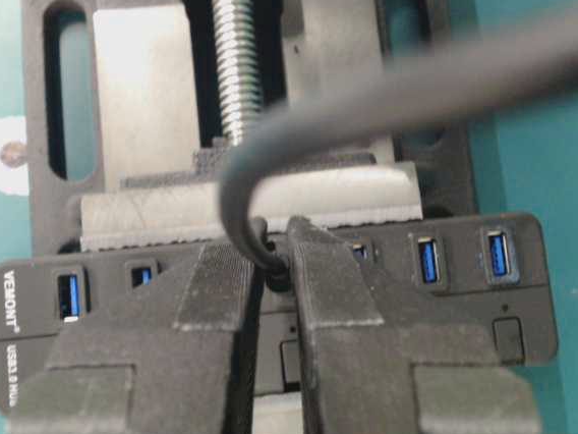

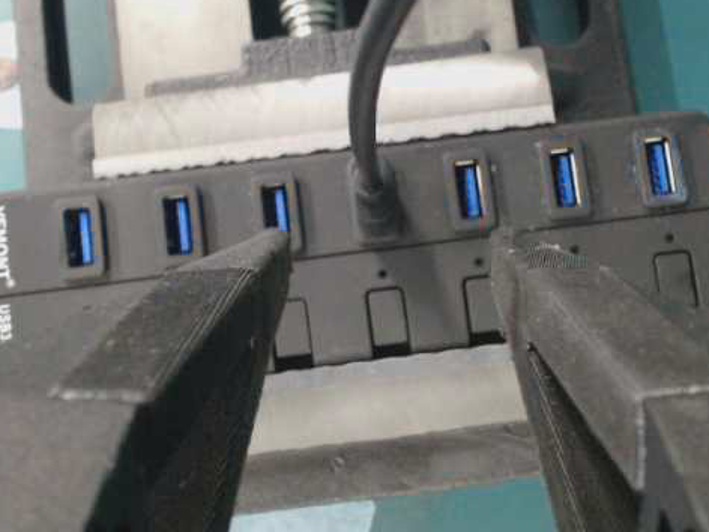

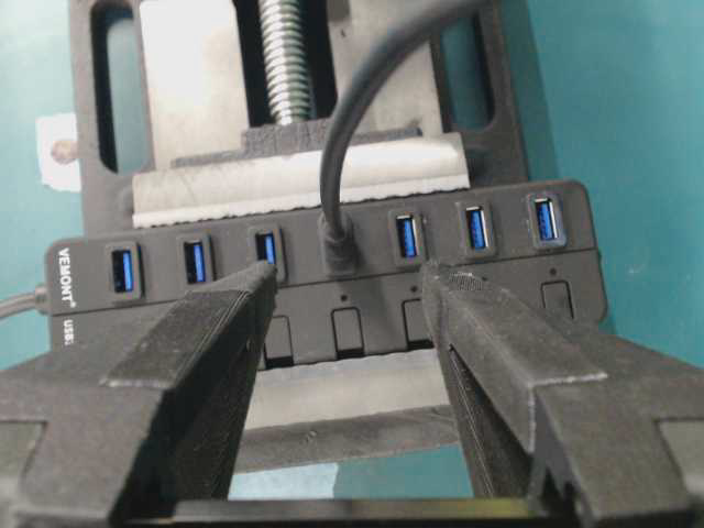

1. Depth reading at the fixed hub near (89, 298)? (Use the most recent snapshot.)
around 20.7 cm
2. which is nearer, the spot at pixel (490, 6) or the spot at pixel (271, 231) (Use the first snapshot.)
the spot at pixel (271, 231)
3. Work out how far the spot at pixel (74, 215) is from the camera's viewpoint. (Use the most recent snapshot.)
around 27.0 cm
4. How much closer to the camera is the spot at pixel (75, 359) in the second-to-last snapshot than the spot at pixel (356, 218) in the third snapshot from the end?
9.8 cm
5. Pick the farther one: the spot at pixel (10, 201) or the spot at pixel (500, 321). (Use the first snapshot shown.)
the spot at pixel (10, 201)
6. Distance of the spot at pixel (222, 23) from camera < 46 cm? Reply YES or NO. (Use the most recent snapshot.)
YES
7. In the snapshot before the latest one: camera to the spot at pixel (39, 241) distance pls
around 20.9 cm
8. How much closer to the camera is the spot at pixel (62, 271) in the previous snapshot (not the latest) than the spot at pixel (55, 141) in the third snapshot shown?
6.7 cm
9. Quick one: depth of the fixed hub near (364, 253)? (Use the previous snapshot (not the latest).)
around 20.8 cm
